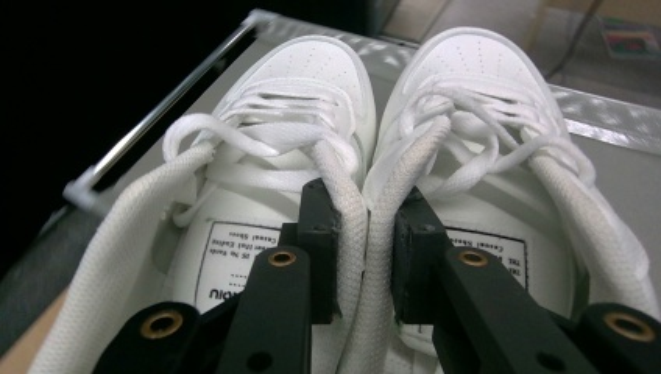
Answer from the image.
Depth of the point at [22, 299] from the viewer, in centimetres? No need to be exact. It's roughly 110 cm from the lens.
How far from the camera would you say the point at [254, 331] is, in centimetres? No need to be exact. 5 cm or so.
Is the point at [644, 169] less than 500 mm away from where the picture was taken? yes
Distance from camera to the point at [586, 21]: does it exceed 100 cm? yes
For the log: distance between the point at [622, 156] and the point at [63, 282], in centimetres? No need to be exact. About 145 cm apart.
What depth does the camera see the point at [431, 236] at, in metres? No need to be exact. The point at [431, 236] sits about 0.07 m away.
